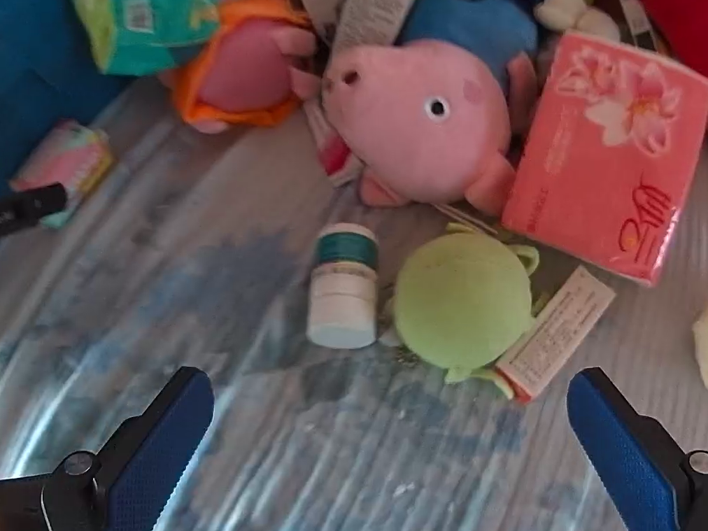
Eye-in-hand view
**Question:** If someone looked at this image through the back of the sheet, on which side of the round green plush seen at column 463, row 289 would they see the green packet seen at column 145, row 2, left or right?
**Answer:** right

**Question:** In a left-right flipped copy of this picture, which side would the green packet seen at column 145, row 2 be on relative to the pink pig plush seen at column 420, row 112, left or right?
**Answer:** right

